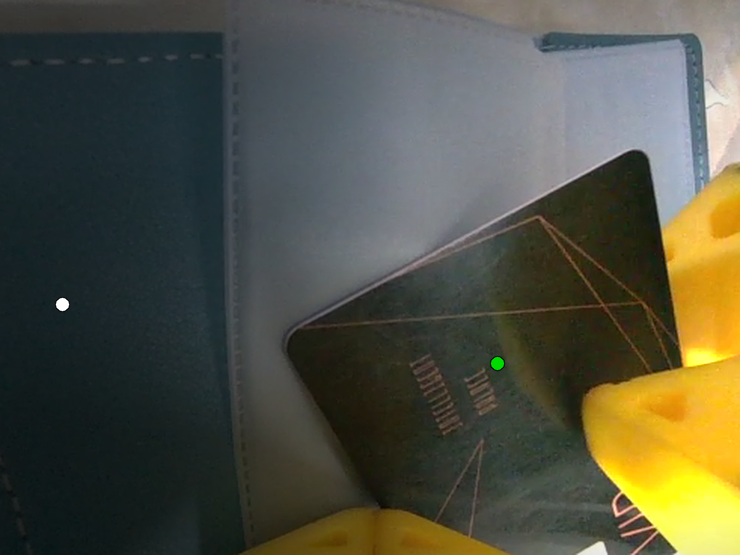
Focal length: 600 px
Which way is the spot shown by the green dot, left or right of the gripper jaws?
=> Right.
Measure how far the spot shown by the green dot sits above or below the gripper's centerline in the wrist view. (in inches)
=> Offset is 1.1 inches up.
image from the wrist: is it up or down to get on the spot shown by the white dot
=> Up in the wrist-cam view.
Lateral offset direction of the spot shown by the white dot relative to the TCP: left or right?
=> I'm going with left.
